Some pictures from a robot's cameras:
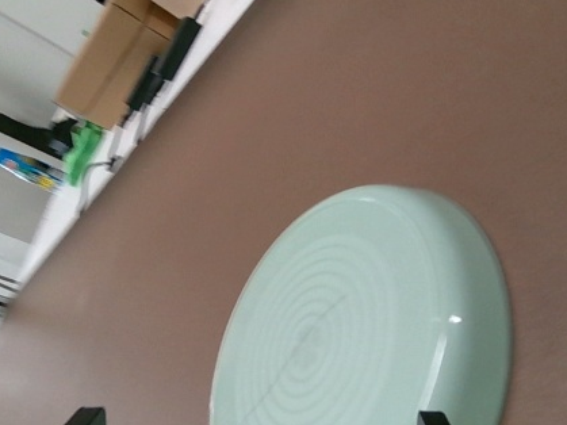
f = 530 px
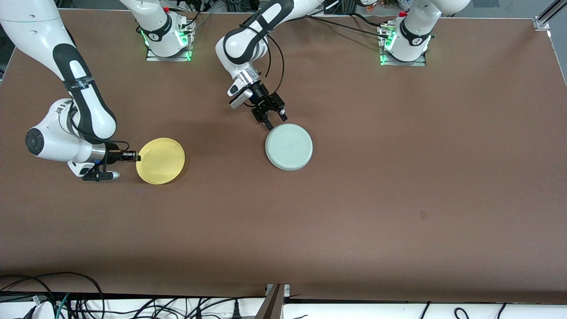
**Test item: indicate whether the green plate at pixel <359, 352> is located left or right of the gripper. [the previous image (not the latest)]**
right

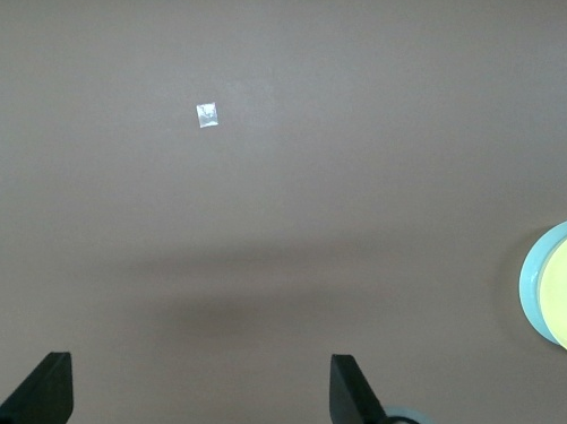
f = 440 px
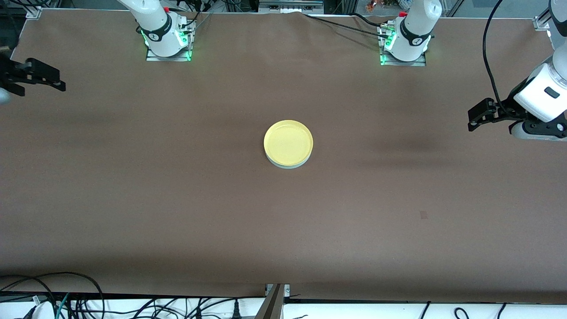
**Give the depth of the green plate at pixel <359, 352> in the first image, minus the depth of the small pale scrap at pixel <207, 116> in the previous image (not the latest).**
-360 mm

